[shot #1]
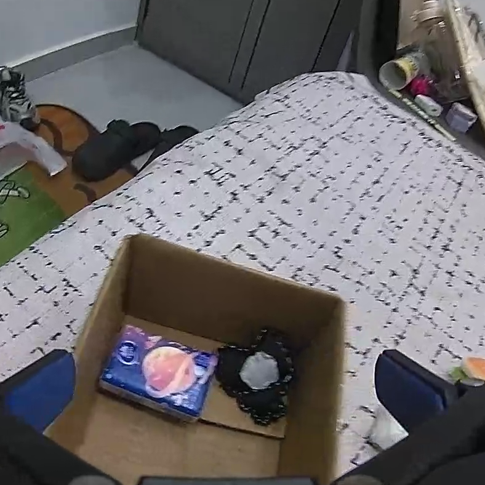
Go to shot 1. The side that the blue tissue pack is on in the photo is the left.
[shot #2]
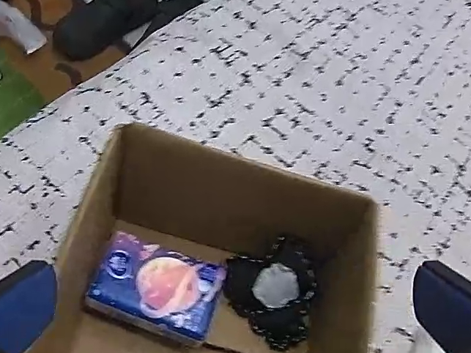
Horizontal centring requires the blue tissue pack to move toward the right.
